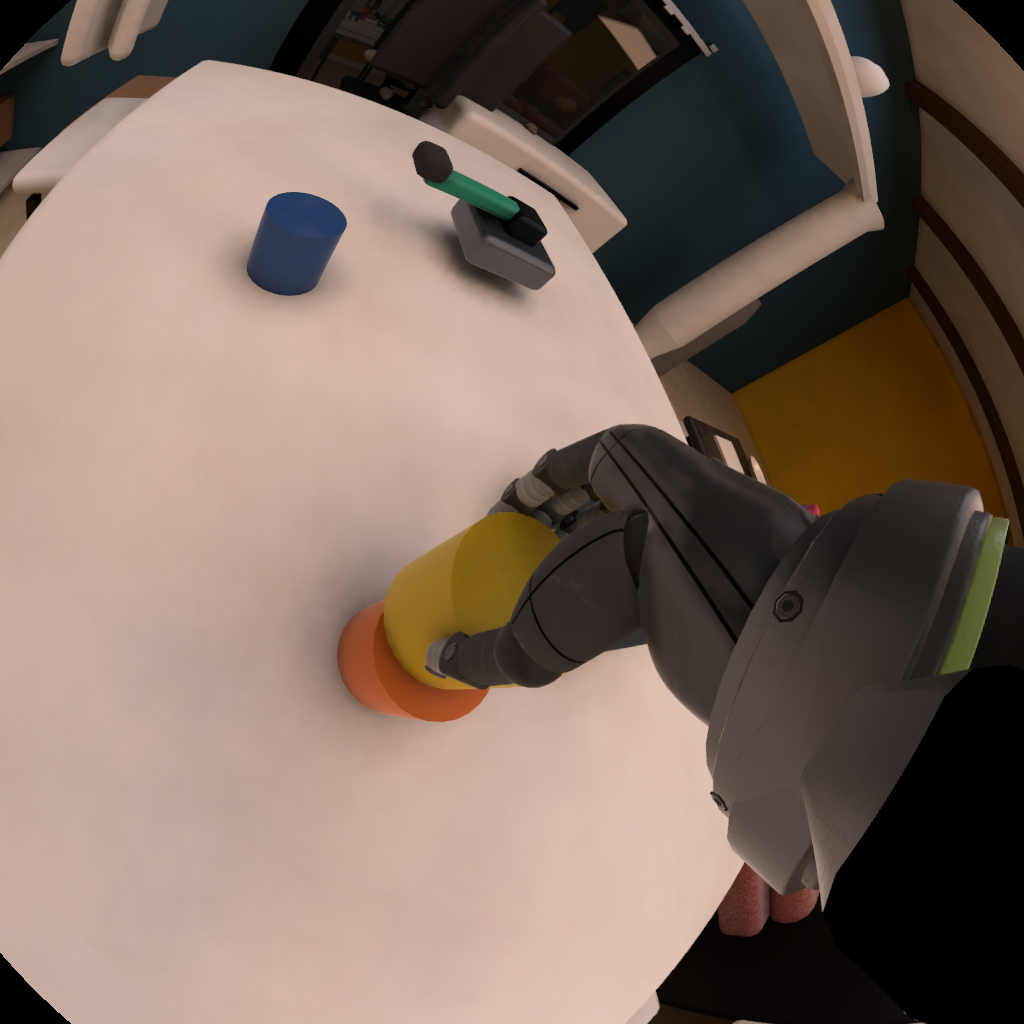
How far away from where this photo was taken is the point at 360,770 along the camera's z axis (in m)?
0.18

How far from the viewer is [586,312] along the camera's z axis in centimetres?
61.7

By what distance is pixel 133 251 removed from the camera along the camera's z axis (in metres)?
0.17

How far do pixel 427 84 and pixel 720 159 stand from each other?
6.005 ft

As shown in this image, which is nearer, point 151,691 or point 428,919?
point 151,691

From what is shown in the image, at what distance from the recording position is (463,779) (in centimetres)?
22.1

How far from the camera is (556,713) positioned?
11.35 inches

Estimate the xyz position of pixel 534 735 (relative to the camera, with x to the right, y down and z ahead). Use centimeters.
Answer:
(1.6, 16.4, 26.8)

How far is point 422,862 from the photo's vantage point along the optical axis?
0.585 ft

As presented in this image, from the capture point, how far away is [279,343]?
0.24m

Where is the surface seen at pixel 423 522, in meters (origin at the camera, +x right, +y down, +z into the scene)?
(-0.061, 0.007, 0.276)

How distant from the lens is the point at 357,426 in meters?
0.27

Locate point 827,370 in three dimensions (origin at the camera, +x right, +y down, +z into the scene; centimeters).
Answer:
(420.3, -188.5, 405.7)

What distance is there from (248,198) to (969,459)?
6.31 metres

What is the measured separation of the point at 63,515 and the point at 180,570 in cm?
8.0

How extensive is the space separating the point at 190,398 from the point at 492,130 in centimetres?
128.5

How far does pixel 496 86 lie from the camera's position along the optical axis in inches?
32.44

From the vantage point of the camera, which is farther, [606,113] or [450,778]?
[606,113]

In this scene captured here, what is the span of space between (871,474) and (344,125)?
19.264ft

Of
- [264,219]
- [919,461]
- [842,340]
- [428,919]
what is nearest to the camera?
[428,919]

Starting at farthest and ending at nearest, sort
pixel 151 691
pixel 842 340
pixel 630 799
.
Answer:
pixel 842 340
pixel 630 799
pixel 151 691

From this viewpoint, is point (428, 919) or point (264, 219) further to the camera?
point (264, 219)

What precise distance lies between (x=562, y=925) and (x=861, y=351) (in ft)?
20.32
